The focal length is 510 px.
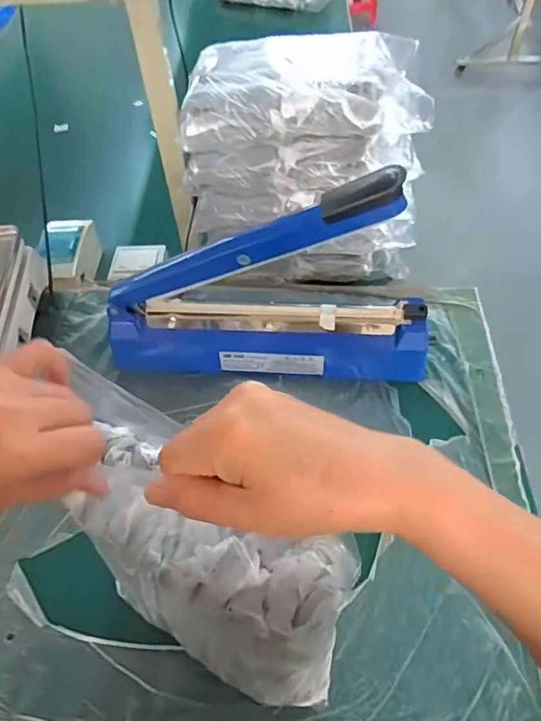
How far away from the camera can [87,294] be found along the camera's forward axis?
777mm

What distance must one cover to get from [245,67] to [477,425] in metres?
0.544

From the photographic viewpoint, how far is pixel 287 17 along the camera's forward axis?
156.2 centimetres

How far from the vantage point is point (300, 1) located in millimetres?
1524

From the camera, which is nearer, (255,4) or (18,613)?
(18,613)

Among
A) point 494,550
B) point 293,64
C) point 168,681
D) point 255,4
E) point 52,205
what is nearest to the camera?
point 494,550

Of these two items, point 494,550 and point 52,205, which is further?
point 52,205

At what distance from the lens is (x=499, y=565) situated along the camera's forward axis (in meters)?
0.218

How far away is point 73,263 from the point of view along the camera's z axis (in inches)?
31.61

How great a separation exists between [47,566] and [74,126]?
3.442 feet

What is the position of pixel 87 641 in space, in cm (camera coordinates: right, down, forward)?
(-17.9, 27.4, 49.7)

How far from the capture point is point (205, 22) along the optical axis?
1.666 meters

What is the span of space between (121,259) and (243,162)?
0.961 feet

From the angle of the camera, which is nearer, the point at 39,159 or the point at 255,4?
the point at 39,159

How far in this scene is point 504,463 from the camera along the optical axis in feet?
1.868

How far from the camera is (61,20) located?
1111 mm

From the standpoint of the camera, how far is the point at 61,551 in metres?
0.550

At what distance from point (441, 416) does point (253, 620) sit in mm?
399

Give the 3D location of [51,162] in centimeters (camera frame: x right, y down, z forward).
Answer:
(-50.6, -45.7, 117.9)

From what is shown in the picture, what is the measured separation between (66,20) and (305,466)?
4.185 ft

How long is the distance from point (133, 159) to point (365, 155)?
0.749 metres

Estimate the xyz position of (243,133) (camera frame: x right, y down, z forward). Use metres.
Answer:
(-0.035, -0.291, 0.652)

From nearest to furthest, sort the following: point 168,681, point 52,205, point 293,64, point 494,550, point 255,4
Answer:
point 494,550 → point 168,681 → point 293,64 → point 52,205 → point 255,4
